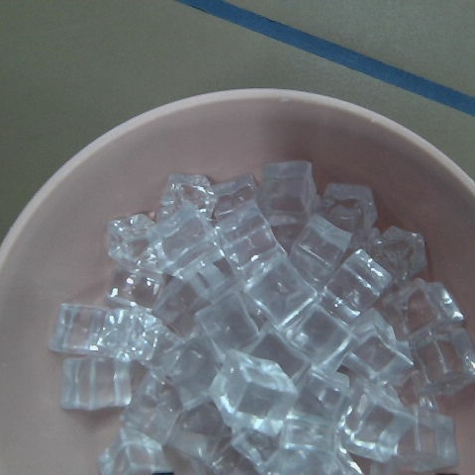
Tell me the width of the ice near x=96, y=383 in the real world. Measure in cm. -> 2.8
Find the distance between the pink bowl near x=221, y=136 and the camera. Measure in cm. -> 18.6
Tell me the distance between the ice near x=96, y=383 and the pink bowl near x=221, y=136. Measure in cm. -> 12.1
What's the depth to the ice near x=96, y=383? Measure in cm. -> 20.3
